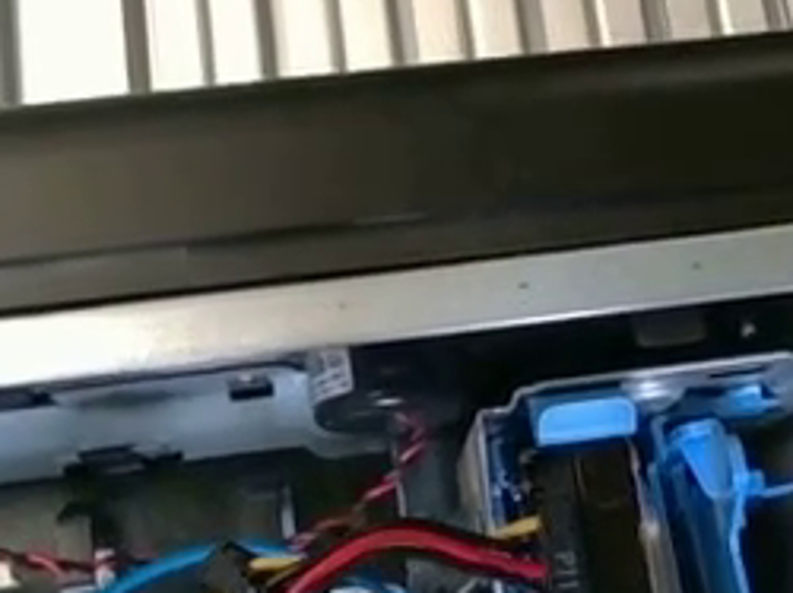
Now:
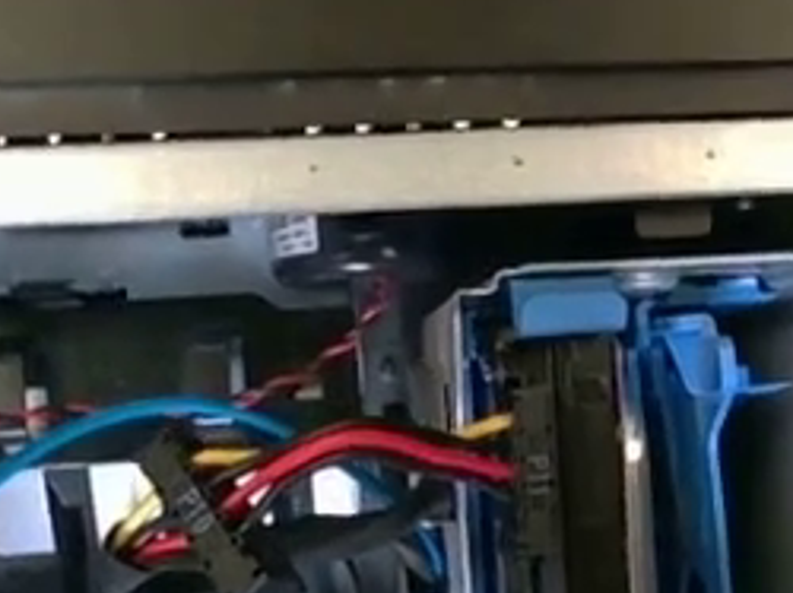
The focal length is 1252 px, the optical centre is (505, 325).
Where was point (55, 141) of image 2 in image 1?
[112, 301]
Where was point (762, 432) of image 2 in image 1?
[789, 544]
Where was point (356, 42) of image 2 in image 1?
[372, 195]
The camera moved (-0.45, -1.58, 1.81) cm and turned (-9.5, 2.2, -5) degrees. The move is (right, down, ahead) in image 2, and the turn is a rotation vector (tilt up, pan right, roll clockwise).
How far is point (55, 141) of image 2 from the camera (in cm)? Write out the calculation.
Same point in image 1: (112, 301)
Lens distortion: small
Corrected for the turn = (112, 301) rotated by (9.5, -2.2, 5) degrees = (63, 51)
Disparity in y = 51 - 141 = -90 px
Pixels from centre = 51 - 325 = -274 px
Depth = (focal length * move down - pixels from centre * move ahead) / disparity = (1252 * (-1.58) - (-274) * 1.81) / (-90) = (-1978.16 - (-495.94)) / (-90) = -1482.22 / (-90) = 16.5 cm
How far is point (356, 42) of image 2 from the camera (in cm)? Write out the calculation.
Same point in image 1: (372, 195)
Lens distortion: small
Corrected for the turn = (372, 195) rotated by (9.5, -2.2, 5) degrees = (340, -35)
Disparity in y = -35 - 42 = -77 px
Pixels from centre = -35 - 325 = -360 px
Depth = (focal length * move down - pixels from centre * move ahead) / disparity = (1252 * (-1.58) - (-360) * 1.81) / (-77) = (-1978.16 - (-651.6)) / (-77) = -1326.56 / (-77) = 17.2 cm
